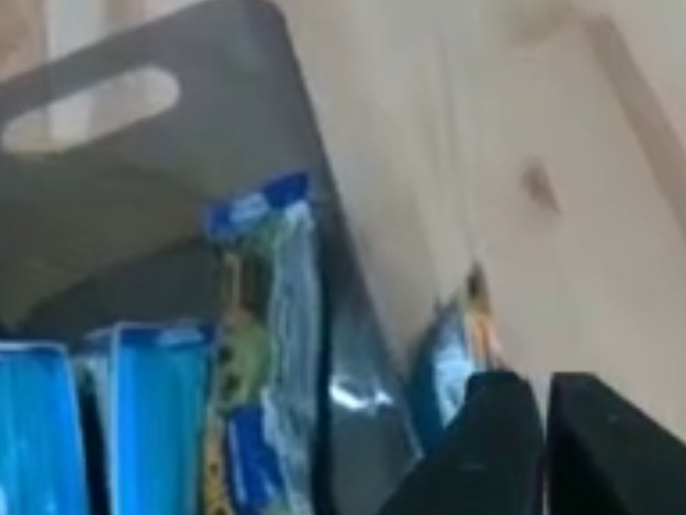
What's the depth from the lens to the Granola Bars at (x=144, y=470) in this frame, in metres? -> It's about 0.316 m away.
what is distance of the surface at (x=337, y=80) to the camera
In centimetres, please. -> Roughly 44.2 cm from the viewpoint.
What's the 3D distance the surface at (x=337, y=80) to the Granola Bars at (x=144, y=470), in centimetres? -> Estimated: 18.4 cm.
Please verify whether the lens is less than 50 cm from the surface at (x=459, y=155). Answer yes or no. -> yes
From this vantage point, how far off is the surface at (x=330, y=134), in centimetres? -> 42.5 cm, roughly.
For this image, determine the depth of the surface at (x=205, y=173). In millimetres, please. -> Roughly 389 mm.
